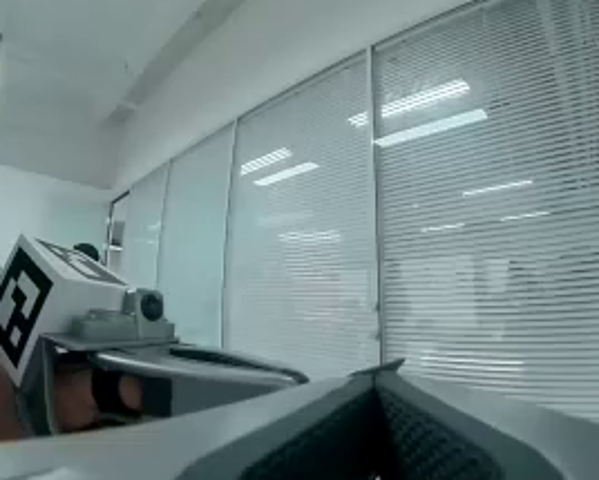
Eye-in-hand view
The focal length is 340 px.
Please compare the surface at (573, 251) and the surface at (472, 336) and say which is nearer to the camera.
Answer: The surface at (573, 251), I think.
Please compare the surface at (311, 179) and the surface at (443, 177) and say which is nearer to the camera.
Answer: The surface at (443, 177), I think.
Please compare the surface at (184, 179) and the surface at (394, 275) and say which is nearer to the camera.
Answer: The surface at (394, 275), I think.
depth from camera for the surface at (170, 246)
Answer: About 2.90 meters.
Between the surface at (170, 246) and the surface at (443, 177), what's the distance?
Answer: Roughly 2.39 meters.
In the actual world, the surface at (573, 251) is how far from the surface at (184, 179)?
Answer: It comes to 2.80 meters.
